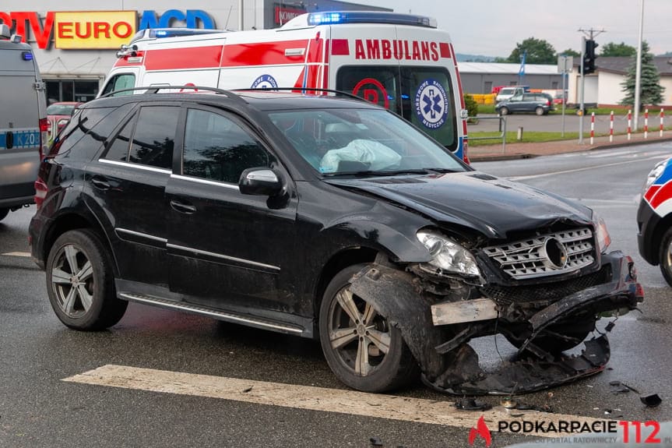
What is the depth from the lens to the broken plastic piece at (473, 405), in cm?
496.1
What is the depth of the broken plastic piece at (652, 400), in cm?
499.2
